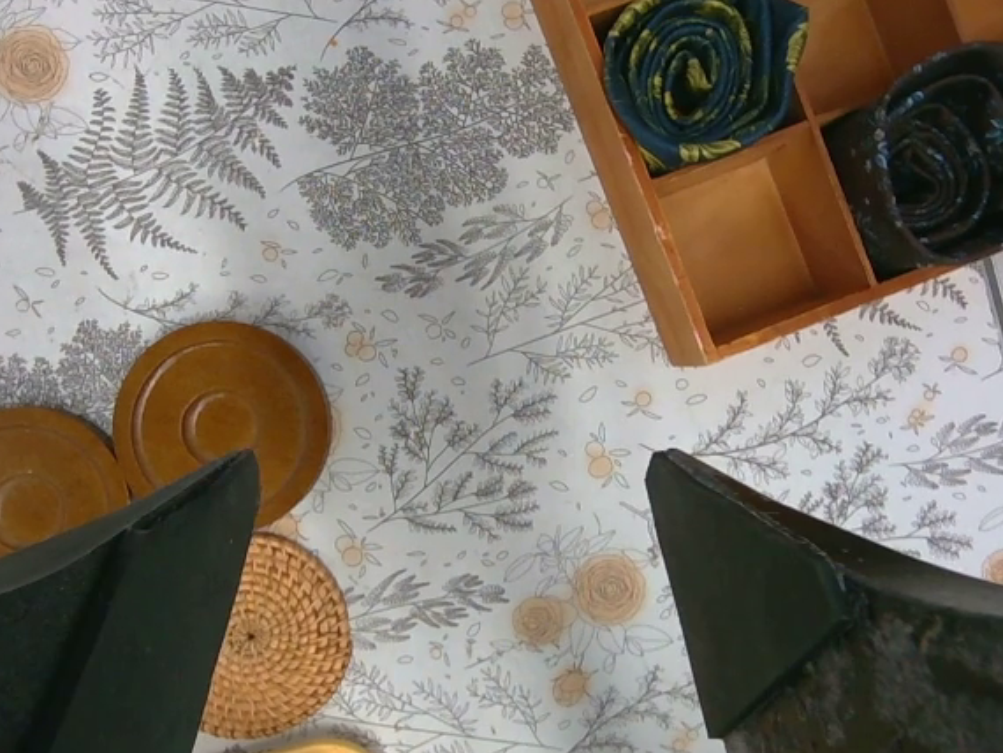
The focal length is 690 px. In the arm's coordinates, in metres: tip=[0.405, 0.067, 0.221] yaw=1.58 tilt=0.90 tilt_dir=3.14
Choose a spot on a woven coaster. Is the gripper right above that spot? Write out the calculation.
Woven coaster: at (287, 644)
Going straight down, the gripper lands at: (449, 426)
Error right in the image ≈ -0.084 m
Error up in the image ≈ -0.112 m
Image right, in the arm's axes = (cos(yaw), sin(yaw)) = (cos(1.58), sin(1.58)) = (-0.009, 1.000)
Image up, in the arm's axes = (-sin(yaw), cos(yaw)) = (-1.000, -0.009)
Move = error right * image right + error up * image up = -0.084 * (-0.009, 1.000) + (-0.112) * (-1.000, -0.009) = (0.113, -0.083) m
Target = tip + move = (0.405, 0.067) + (0.113, -0.083) = (0.518, -0.016) m
Length of the move = sqrt(0.113^2 + (-0.083)^2) = 0.140 m
Lined up (within 0.02 m)? 0.140 >= 0.02, so no
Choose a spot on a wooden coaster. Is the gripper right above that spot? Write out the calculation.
Wooden coaster: at (18, 477)
Going straight down, the gripper lands at: (449, 426)
Error right in the image ≈ -0.220 m
Error up in the image ≈ -0.026 m
Image right, in the arm's axes = (cos(yaw), sin(yaw)) = (cos(1.58), sin(1.58)) = (-0.009, 1.000)
Image up, in the arm's axes = (-sin(yaw), cos(yaw)) = (-1.000, -0.009)
Move = error right * image right + error up * image up = -0.220 * (-0.009, 1.000) + (-0.026) * (-1.000, -0.009) = (0.028, -0.220) m
Target = tip + move = (0.405, 0.067) + (0.028, -0.220) = (0.433, -0.153) m
Length of the move = sqrt(0.028^2 + (-0.220)^2) = 0.222 m
Lined up (within 0.02 m)? 0.222 >= 0.02, so no
